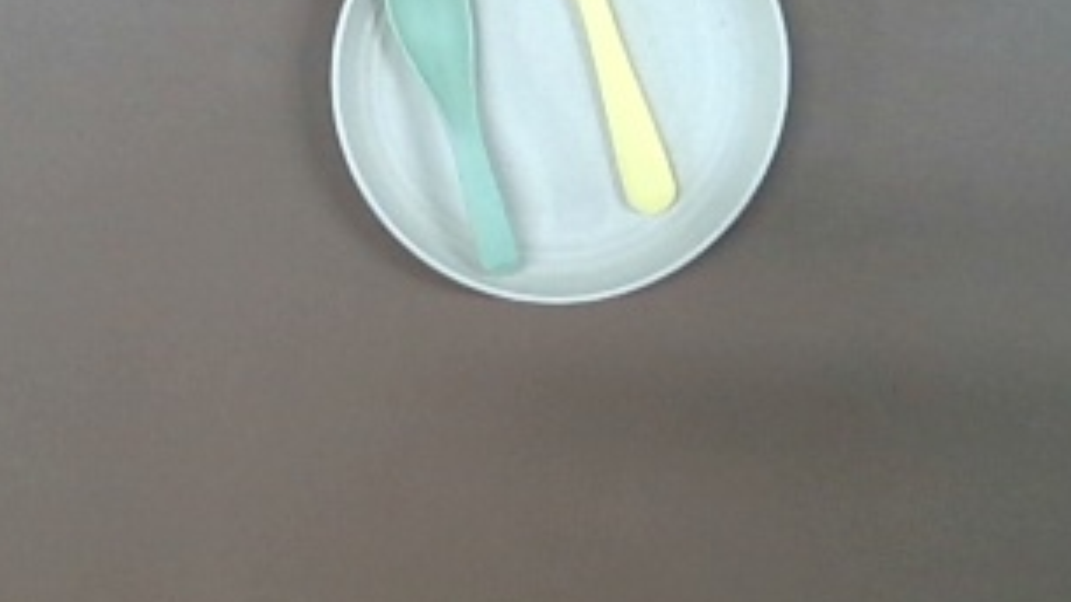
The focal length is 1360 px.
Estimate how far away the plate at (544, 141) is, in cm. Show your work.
True size ≈ 20.4 cm
Opposite edges: (330, 75), (789, 75)
Apparent size = 789 − 330 = 459 px
Depth = focal length × true size ÷ apparent size = 1360 × 20.4 ÷ 459 = 60.4 cm
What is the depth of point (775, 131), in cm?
60.1
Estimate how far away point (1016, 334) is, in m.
0.62
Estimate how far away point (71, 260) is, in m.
0.63
